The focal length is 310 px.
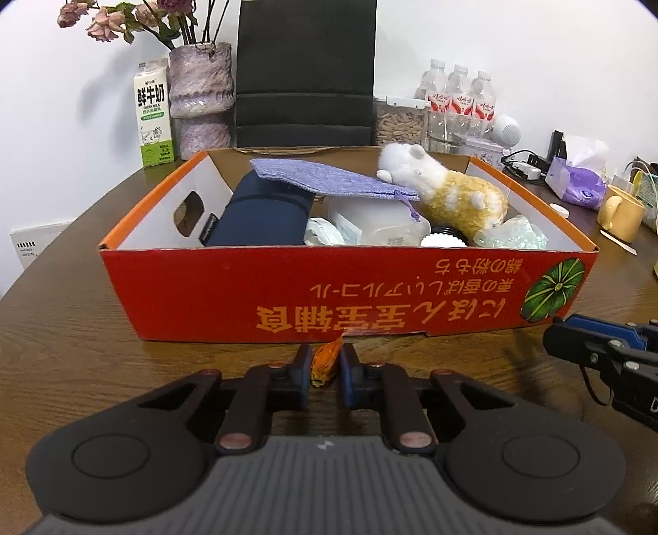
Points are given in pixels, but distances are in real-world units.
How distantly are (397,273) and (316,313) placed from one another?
49 millimetres

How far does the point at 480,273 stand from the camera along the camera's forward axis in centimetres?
15.6

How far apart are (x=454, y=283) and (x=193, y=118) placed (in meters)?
0.56

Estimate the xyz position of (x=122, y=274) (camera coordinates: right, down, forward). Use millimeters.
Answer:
(-111, -1, 141)

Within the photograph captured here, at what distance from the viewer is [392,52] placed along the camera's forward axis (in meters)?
0.53

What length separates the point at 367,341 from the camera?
0.19 meters

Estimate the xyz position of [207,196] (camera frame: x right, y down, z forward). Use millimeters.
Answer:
(-120, -80, 288)

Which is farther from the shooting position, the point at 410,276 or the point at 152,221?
the point at 152,221

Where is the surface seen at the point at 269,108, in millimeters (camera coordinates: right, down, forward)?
(-104, -307, 501)

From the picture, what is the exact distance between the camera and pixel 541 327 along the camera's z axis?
197 millimetres

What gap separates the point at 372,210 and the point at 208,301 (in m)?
0.15

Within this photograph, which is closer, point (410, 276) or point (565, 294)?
point (410, 276)

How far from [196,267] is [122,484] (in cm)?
11.5

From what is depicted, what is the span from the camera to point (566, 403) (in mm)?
141

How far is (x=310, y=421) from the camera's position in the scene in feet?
0.47

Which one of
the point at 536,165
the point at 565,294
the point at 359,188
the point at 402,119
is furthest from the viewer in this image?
the point at 536,165

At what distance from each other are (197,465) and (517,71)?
0.89 metres

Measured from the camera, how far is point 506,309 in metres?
0.18

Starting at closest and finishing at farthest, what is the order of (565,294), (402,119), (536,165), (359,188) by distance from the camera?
(565,294)
(359,188)
(402,119)
(536,165)

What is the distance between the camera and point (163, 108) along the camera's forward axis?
0.49 m

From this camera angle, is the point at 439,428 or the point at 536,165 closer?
the point at 439,428

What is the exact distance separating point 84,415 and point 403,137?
0.62 m

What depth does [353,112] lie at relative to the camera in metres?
0.51
